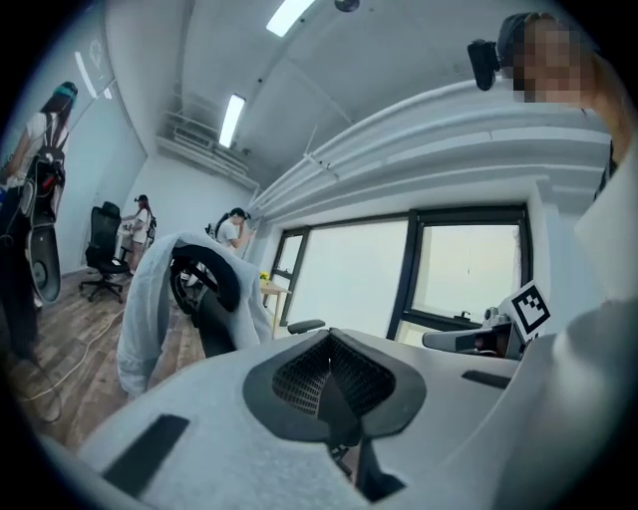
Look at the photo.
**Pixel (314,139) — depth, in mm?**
2323

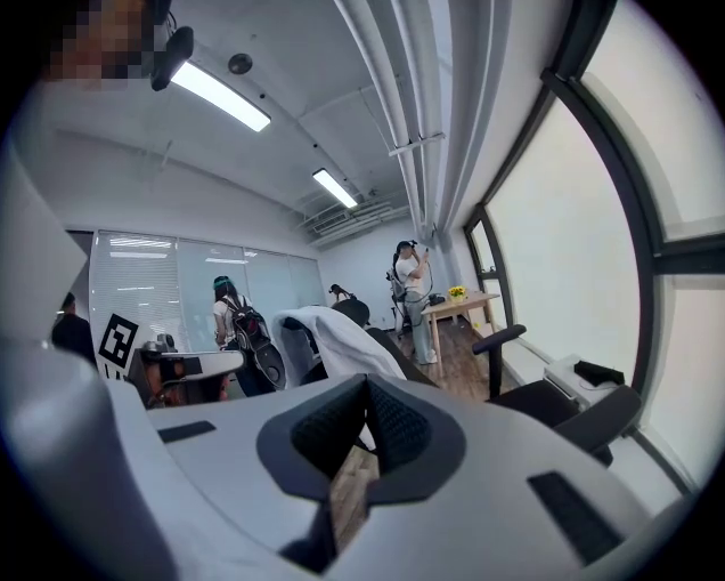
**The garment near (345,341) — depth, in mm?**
388

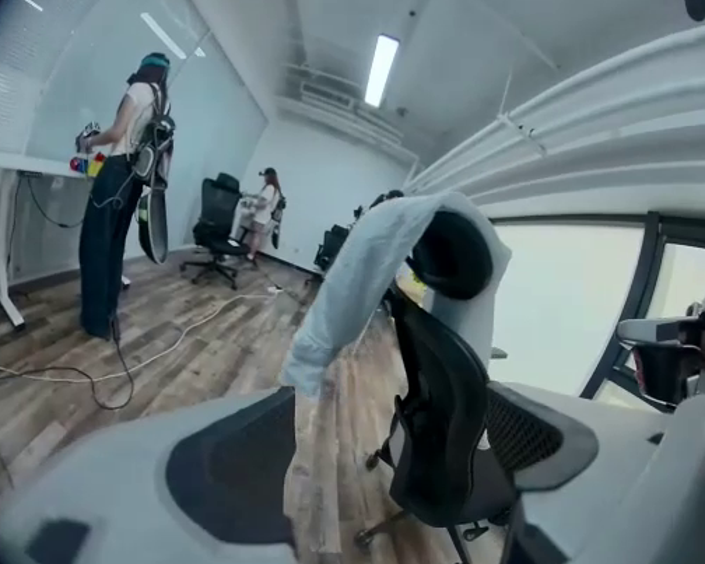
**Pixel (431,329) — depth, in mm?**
279

